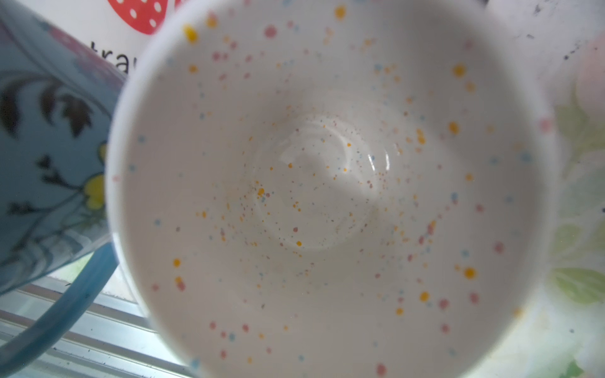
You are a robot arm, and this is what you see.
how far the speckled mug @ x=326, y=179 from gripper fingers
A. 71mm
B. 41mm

A

